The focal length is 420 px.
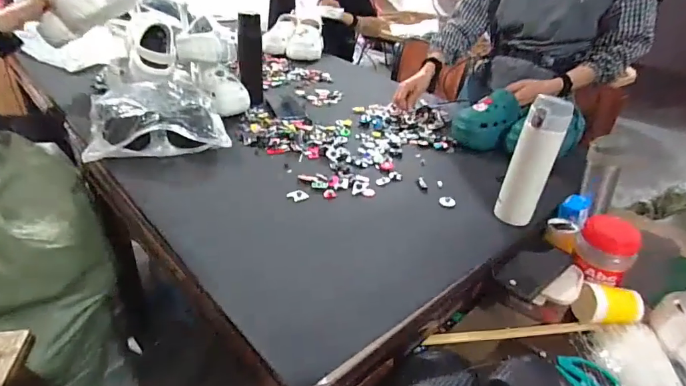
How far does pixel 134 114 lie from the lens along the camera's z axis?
79.8cm

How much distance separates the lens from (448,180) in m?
0.871

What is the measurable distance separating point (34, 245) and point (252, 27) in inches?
27.82

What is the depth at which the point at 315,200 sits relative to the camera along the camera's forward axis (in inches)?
30.51

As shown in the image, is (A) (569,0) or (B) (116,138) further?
(A) (569,0)

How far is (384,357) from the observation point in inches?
21.24

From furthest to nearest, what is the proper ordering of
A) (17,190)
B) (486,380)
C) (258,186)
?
(17,190) → (258,186) → (486,380)

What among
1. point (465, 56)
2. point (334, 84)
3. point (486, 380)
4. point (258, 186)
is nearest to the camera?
point (486, 380)

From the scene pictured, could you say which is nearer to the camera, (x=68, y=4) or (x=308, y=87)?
(x=68, y=4)

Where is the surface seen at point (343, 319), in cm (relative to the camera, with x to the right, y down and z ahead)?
(0.1, 23.0, 75.8)

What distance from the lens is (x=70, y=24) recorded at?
1039 mm

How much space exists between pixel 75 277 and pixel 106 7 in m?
0.654

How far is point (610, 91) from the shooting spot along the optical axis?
1.516 m

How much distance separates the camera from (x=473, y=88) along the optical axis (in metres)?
1.243

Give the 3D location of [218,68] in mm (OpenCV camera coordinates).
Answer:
(-312, -314, 1049)

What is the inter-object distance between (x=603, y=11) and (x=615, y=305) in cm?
73.6

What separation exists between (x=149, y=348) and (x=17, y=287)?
1.846 ft

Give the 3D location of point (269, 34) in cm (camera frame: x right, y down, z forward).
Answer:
(-28.6, -61.5, 162.0)

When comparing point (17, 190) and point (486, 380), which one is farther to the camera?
point (17, 190)

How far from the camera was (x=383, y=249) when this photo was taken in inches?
29.71

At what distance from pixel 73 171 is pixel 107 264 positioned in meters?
0.256

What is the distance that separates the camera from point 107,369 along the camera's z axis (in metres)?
1.290

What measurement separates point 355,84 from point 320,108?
0.297 meters
